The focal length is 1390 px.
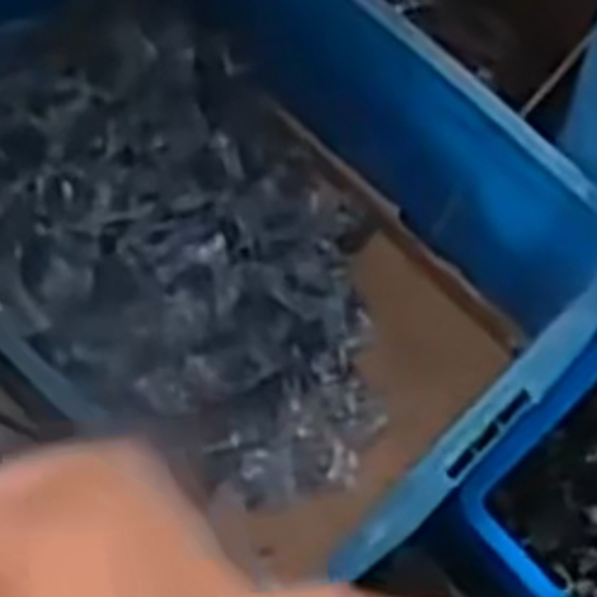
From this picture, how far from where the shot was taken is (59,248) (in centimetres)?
142.1

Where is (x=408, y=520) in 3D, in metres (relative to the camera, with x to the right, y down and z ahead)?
(0.082, 0.166, 1.069)

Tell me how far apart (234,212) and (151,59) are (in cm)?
18.4

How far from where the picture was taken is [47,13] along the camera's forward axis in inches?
53.55

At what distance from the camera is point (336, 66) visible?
1345 millimetres

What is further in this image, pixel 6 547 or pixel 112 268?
pixel 112 268

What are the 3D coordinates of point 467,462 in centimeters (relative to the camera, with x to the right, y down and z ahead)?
(12.9, 12.5, 109.5)

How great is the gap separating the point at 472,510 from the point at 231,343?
15.41 inches

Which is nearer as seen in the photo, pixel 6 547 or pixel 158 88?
pixel 6 547

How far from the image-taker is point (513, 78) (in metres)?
1.480

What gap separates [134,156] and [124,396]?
251 millimetres

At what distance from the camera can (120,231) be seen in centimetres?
145.2

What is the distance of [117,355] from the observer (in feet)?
4.775

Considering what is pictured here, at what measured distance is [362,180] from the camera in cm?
148.4

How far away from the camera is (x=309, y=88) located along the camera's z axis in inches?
56.43

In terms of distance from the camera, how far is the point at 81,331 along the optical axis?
1.452 metres

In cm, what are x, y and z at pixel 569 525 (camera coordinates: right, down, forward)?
(23.5, 19.7, 125.0)

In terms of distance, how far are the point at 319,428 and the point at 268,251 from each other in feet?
0.631

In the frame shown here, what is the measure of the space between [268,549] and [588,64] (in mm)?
570

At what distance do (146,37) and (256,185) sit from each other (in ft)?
0.675
